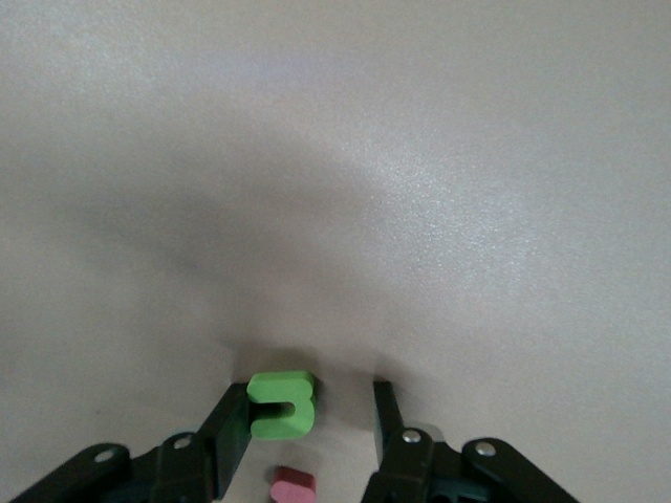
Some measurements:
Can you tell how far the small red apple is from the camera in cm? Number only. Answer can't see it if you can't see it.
can't see it
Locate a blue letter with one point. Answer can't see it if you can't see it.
can't see it
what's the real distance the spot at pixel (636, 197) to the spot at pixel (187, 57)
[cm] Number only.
16.7
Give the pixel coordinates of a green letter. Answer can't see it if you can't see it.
(300, 405)
